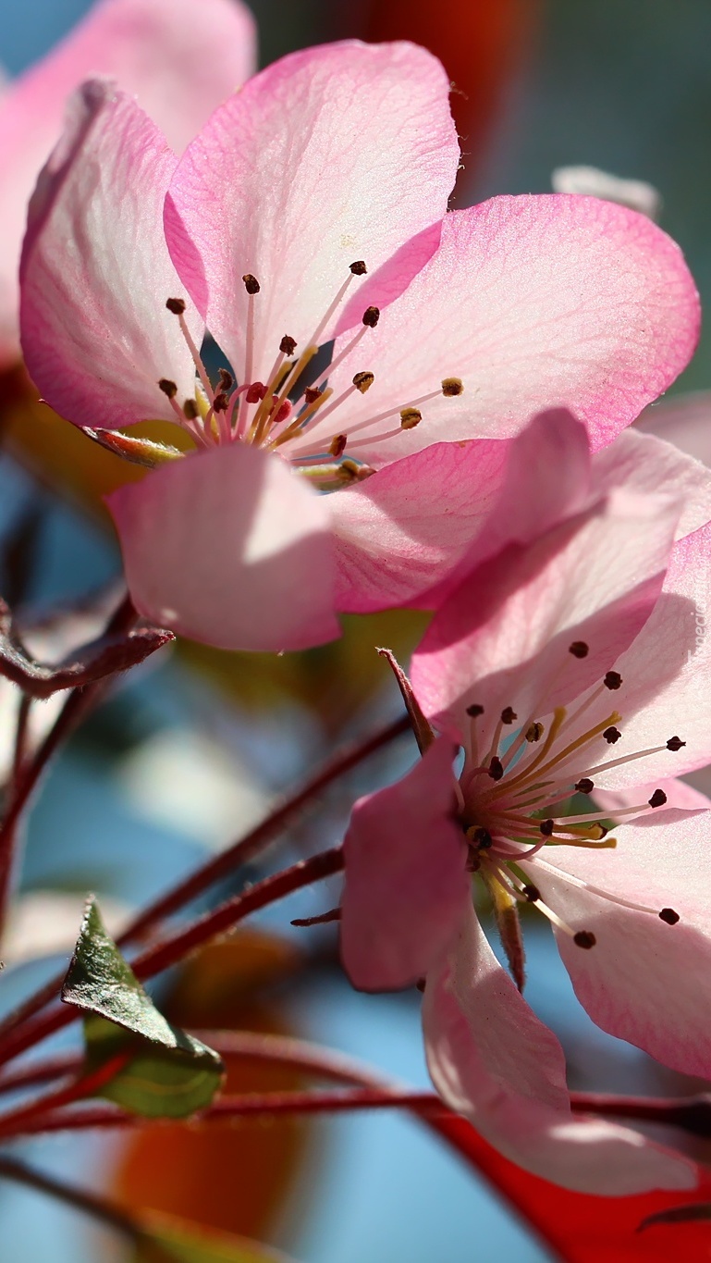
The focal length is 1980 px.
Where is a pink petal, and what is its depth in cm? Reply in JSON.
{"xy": [529, 324], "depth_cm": 11.5}
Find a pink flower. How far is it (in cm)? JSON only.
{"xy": [306, 284], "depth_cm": 12.2}
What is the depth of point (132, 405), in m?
0.117
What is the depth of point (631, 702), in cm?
11.9
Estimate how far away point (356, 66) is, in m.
0.111
